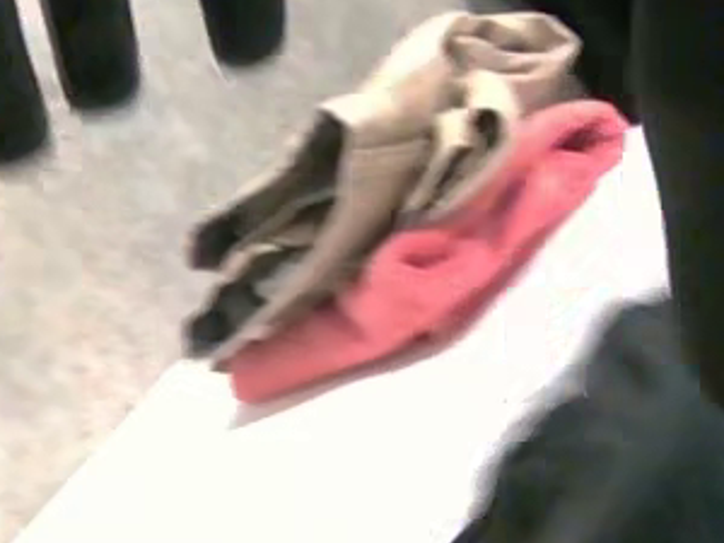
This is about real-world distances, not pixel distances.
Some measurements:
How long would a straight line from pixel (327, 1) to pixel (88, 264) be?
around 61.0 cm
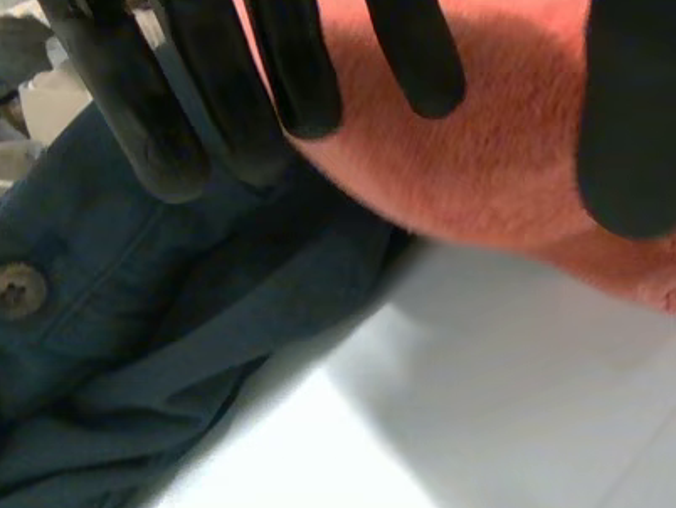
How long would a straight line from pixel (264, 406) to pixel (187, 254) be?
around 7.0 cm
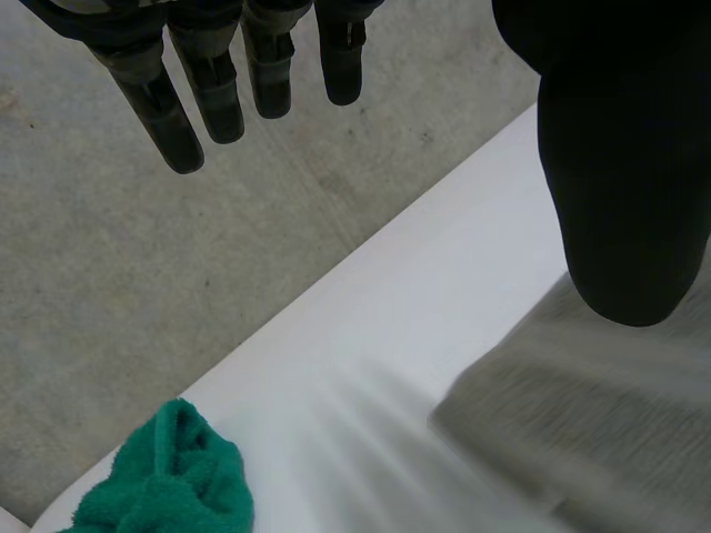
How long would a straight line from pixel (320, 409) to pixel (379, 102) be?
around 50.2 cm
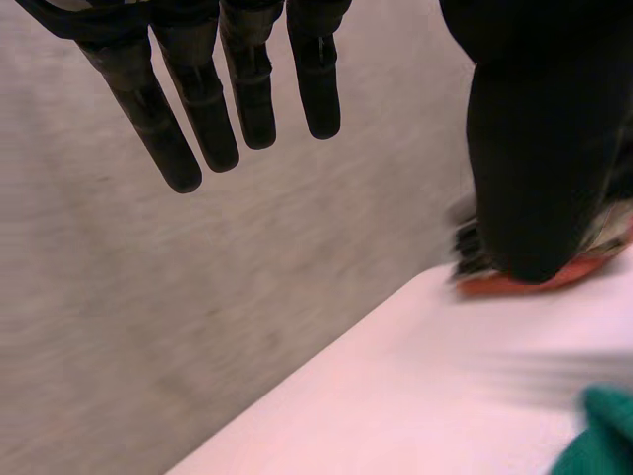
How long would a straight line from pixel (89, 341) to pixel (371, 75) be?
around 86.9 cm
